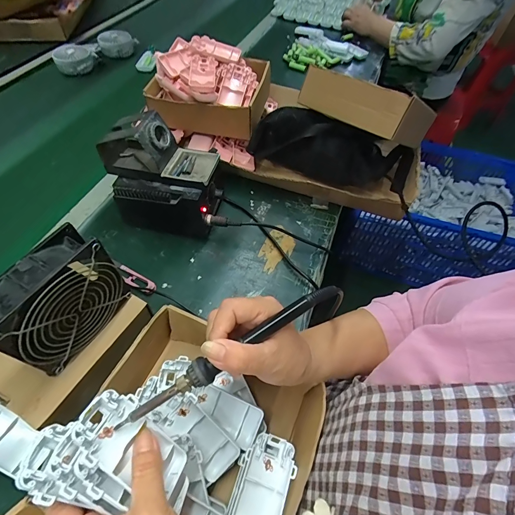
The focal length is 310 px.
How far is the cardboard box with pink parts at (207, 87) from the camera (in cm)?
63.3
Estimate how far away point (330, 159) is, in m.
0.56
